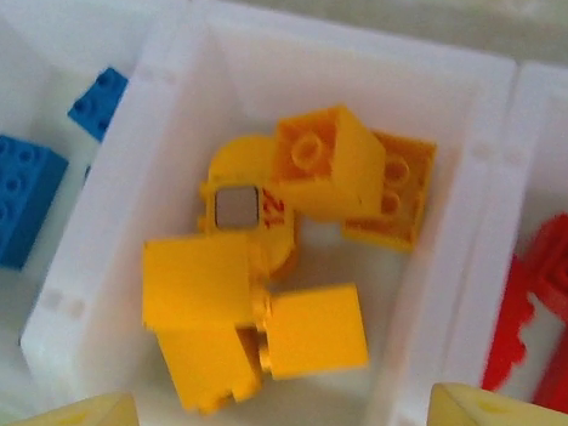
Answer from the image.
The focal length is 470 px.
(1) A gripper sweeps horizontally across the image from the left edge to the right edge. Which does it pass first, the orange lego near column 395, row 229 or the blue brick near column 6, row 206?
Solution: The blue brick.
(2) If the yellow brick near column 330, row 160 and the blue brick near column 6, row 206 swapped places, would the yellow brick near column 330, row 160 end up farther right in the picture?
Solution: No.
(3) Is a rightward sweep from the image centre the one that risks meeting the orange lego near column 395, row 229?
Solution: Yes.
